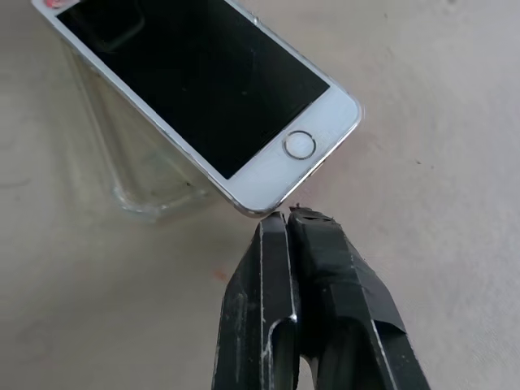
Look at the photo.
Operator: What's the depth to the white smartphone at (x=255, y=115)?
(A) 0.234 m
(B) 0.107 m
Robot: B
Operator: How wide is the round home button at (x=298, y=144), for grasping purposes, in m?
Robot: 0.011 m
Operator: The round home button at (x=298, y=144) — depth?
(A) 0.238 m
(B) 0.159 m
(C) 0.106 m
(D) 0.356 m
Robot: C
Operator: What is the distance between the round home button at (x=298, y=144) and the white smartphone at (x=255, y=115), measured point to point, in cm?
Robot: 1.7 cm
